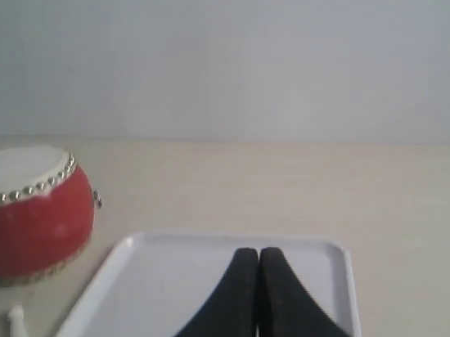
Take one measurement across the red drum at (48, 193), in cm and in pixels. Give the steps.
True size ≈ 14.5 cm
Endpoints: (48, 145), (48, 273)
Size in pixels = 273 − 145 = 128 px
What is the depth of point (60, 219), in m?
0.411
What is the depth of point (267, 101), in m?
0.662
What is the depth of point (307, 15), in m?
0.590
